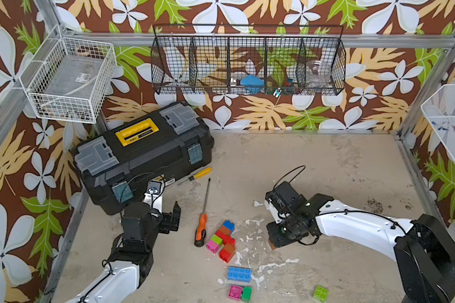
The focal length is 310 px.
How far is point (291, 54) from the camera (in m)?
0.973
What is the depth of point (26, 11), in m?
0.815
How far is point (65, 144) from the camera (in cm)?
100.3
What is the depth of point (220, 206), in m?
1.018
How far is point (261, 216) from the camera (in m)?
0.995
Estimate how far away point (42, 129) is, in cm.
87.8
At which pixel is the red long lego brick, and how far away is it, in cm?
(226, 238), 92.3 cm
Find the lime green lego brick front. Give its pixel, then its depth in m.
(321, 294), 0.837 m
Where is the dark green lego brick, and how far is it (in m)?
(247, 291), 0.840 m
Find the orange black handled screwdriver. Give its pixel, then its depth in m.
(200, 234), 0.928 m
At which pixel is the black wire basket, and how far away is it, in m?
(249, 60), 1.018 m
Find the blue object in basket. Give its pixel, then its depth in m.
(253, 84), 0.962 m
